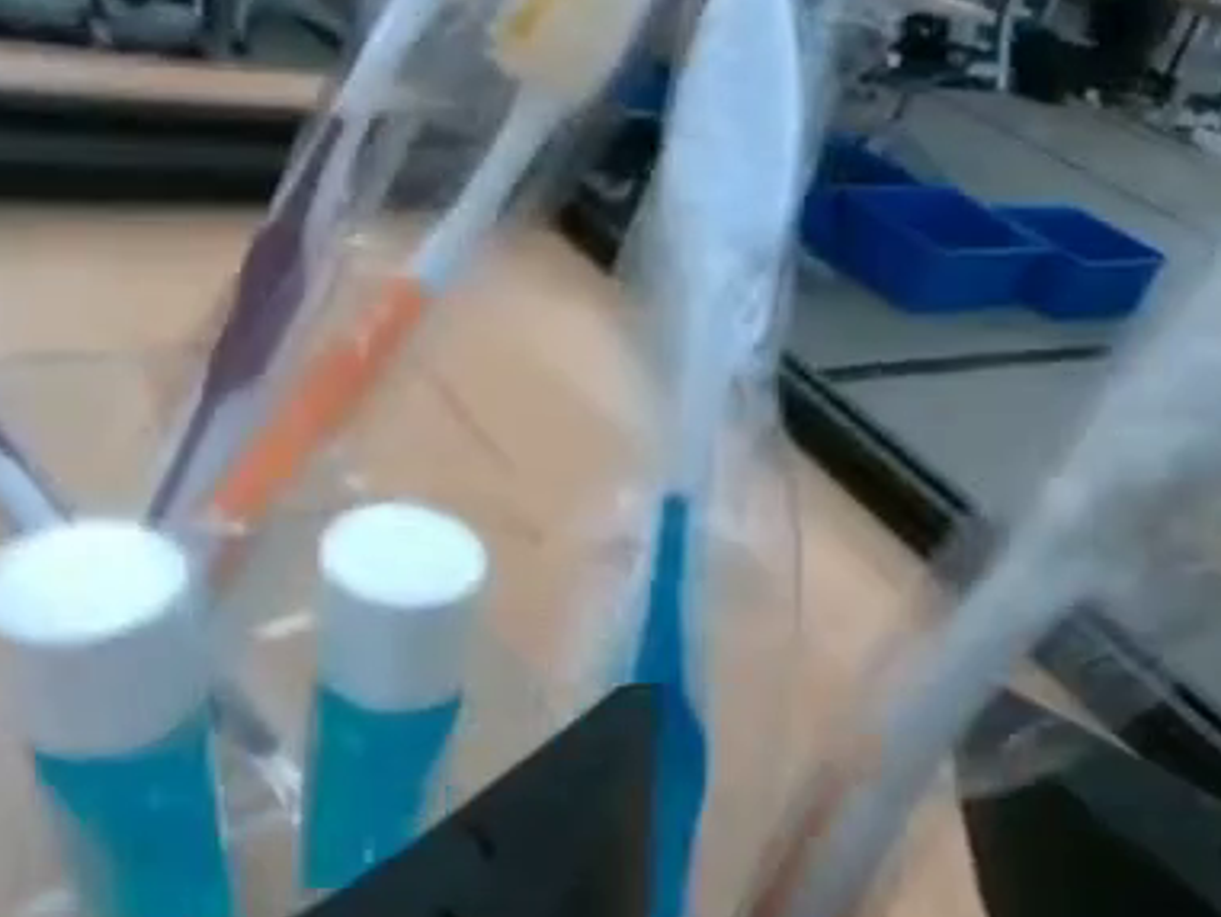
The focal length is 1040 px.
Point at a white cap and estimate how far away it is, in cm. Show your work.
Pixel: (398, 553)
Edges: (402, 504), (402, 710)
Size in pixels = 710 - 504 = 206 px
Actual size ~ 2.9 cm
Depth = focal length * actual size / size in pixels = 1040 * 2.9 / 206 = 14.6 cm
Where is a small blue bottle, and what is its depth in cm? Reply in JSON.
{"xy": [84, 591], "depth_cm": 12.1}
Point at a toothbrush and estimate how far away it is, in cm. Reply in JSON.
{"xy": [735, 129], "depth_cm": 10.7}
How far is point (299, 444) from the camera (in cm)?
17.0
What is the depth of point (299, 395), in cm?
17.1
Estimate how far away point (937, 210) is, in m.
3.126
